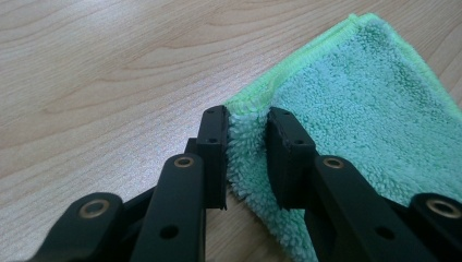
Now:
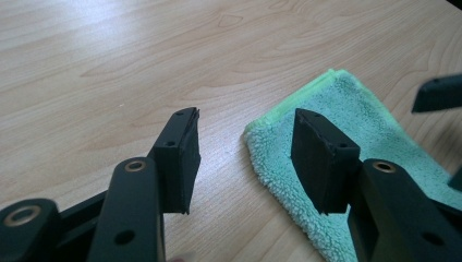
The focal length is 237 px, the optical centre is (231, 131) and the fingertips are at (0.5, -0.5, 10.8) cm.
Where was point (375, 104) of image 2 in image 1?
[417, 67]
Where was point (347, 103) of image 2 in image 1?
[374, 66]
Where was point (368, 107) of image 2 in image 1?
[406, 72]
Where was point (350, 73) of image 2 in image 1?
[382, 19]
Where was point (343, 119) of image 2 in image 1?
[367, 91]
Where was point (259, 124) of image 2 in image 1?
[240, 110]
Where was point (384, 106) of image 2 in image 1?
[430, 69]
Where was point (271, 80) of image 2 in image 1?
[264, 35]
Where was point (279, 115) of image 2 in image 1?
[271, 91]
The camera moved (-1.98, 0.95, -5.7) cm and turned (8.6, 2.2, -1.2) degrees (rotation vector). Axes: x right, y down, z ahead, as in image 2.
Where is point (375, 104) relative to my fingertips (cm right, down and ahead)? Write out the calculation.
Same point in image 1: (417, 67)
Lens distortion: small
Without the rotation = (417, 67) rotated by (-8.6, -2.2, 1.2) degrees = (399, 109)
Disparity in x = 399 − 375 = 24 px
Pixels from centre = 399 − 231 = 168 px
Depth = (focal length × move right − pixels from centre × move ahead) ÷ disparity = (237 × (-1.98) − 168 × (-5.7)) ÷ 24 = (-469.26 − (-957.6)) ÷ 24 = 488.34 ÷ 24 = 20.3 cm
Right of the camera = (x − centre x) × depth ÷ focal length = (375 − 231) × 20.3 ÷ 237 = 12.3 cm
Down from the camera = (y − centre y) × depth ÷ focal length = (104 − 131) × 20.3 ÷ 237 = -2.3 cm
Offset = (right, down, depth) − fingertips = (12.3, -2.3, 20.3) − (0.5, -0.5, 10.8) = (11.8, -1.8, 9.5) cm
Between the fingers? no
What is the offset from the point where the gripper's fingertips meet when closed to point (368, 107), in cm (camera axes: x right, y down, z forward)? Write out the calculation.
Same point in image 1: (406, 72)
Lens distortion: small
Without the rotation = (406, 72) rotated by (-8.6, -2.2, 1.2) degrees = (389, 113)
Disparity in x = 389 − 368 = 21 px
Pixels from centre = 389 − 231 = 158 px
Depth = (focal length × move right − pixels from centre × move ahead) ÷ disparity = (237 × (-1.98) − 158 × (-5.7)) ÷ 21 = (-469.26 − (-900.6)) ÷ 21 = 431.34 ÷ 21 = 20.5 cm
Right of the camera ≈ 12.0 cm
Down from the camera ≈ -2.1 cm
Offset = (right, down, depth) − fingertips = (12.0, -2.1, 20.5) − (0.5, -0.5, 10.8) = (11.5, -1.6, 9.7) cm
Between the fingers? no
